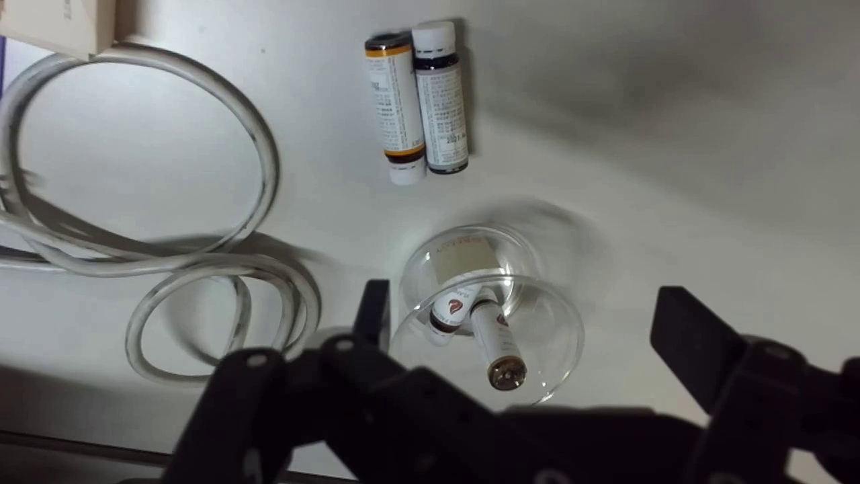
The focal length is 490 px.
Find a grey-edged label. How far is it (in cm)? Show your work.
Pixel: (441, 111)
Edge pixels: (437, 69), (449, 168)
Size in pixels = √((449 − 437)² + (168 − 69)²) = 100 px
True size ≈ 5.4 cm
Depth = focal length × true size ÷ size in pixels = 490 × 5.4 ÷ 100 = 26.5 cm
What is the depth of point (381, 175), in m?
0.302
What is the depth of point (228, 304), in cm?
33.6
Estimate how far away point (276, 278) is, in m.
0.308
